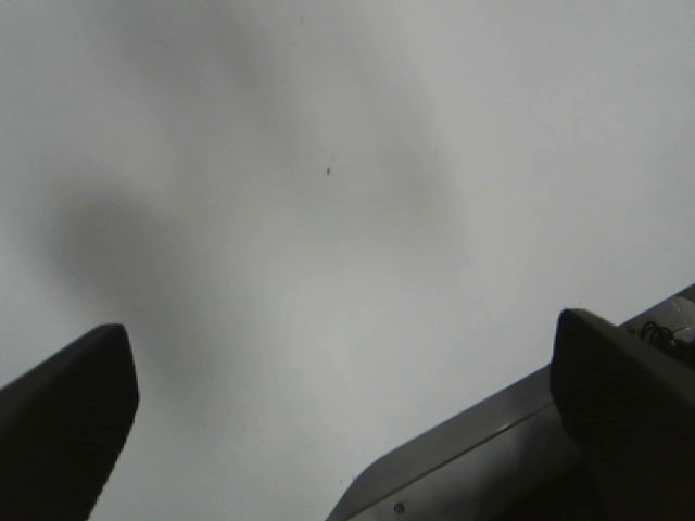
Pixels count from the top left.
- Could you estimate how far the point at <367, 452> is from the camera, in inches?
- 10.0 inches
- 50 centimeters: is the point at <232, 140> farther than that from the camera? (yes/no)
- no
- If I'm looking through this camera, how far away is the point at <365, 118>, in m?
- 0.224 meters
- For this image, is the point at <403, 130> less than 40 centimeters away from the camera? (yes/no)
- yes
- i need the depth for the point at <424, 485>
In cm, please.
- 26.4 centimeters
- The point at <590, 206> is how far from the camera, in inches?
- 10.5 inches
